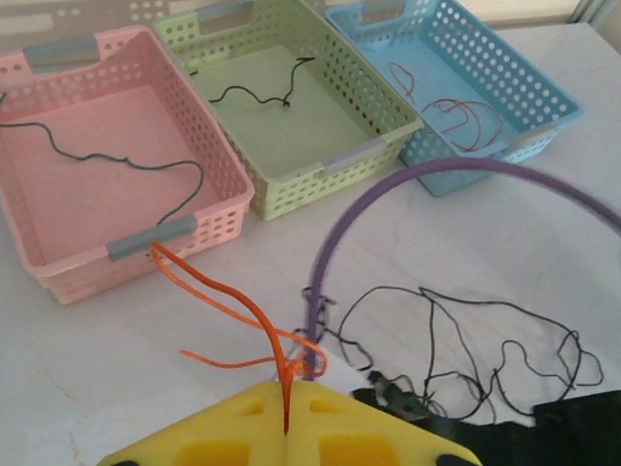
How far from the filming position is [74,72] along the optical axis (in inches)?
21.56

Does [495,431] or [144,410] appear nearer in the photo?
[495,431]

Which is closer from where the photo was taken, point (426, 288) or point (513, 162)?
point (426, 288)

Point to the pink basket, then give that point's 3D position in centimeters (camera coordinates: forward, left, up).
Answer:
[214,226], at (46.2, 9.5, 0.6)

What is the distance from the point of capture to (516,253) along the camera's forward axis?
563mm

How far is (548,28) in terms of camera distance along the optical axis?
861mm

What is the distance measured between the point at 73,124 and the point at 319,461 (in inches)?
23.42

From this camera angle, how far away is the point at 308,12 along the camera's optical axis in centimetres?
63.5

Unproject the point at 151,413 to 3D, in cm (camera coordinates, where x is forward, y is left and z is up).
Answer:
(40.1, 13.7, -15.5)

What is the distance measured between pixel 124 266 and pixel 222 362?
5.01 inches

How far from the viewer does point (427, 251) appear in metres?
0.54

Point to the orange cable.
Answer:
(283, 369)

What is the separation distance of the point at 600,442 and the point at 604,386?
1.061 feet

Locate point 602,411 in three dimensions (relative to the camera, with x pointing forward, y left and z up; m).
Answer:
(0.220, -0.130, -0.080)

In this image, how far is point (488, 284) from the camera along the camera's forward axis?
1.745 feet

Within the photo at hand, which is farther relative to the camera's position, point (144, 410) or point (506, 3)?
point (506, 3)

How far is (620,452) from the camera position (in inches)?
8.18

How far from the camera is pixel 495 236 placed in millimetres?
572

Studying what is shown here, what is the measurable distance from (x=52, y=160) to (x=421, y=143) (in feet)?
1.39
